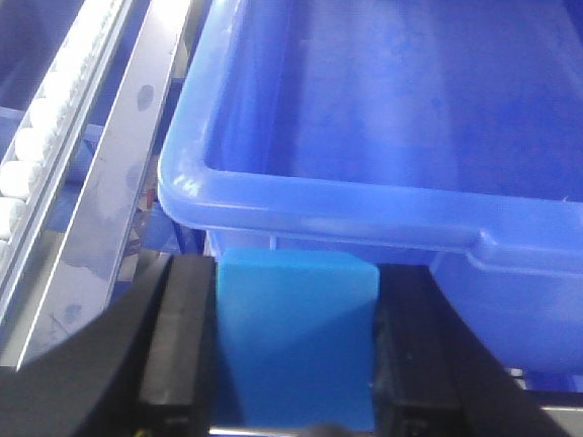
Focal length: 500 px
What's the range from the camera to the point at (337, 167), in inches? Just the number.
15.8

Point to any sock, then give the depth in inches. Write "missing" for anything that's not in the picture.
missing

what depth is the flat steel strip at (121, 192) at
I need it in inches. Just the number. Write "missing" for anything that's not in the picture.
14.0

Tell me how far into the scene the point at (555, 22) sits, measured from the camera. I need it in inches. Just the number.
21.1

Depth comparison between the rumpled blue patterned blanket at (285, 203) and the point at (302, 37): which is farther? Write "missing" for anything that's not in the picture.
missing

